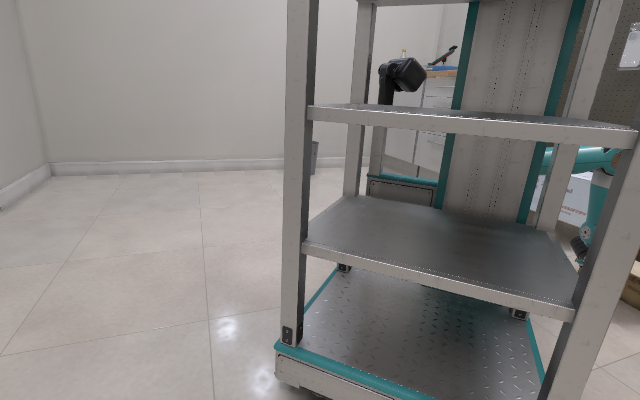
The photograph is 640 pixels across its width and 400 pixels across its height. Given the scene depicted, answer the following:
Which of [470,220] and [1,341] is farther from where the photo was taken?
[1,341]

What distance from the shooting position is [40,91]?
218.0cm

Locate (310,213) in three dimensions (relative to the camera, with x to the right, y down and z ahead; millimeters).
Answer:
(-56, 79, 1920)

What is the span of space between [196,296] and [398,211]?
731 millimetres

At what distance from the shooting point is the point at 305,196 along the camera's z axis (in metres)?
0.625

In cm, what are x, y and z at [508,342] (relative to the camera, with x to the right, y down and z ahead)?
(44.4, 33.6, 77.4)

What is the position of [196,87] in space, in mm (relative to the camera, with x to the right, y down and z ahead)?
(-944, -860, 2511)

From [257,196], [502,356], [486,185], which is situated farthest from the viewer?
[257,196]

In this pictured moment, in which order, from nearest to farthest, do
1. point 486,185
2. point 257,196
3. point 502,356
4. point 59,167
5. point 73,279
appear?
point 502,356
point 486,185
point 73,279
point 257,196
point 59,167

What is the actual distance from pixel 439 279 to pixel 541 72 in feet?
1.751

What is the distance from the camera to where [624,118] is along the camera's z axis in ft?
5.405

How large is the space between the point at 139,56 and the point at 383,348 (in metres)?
2.515

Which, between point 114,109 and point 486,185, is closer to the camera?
point 486,185

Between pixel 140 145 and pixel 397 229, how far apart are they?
2382mm

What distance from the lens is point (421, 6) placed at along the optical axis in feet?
9.755

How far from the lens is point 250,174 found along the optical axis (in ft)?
8.895

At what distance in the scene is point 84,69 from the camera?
222.9 centimetres

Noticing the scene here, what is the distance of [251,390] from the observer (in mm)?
773

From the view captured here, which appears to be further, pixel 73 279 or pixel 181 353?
pixel 73 279

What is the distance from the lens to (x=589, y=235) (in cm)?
99.8

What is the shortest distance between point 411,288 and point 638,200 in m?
0.629

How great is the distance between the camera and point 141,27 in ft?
7.455

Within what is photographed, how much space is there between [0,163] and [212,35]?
5.031 feet
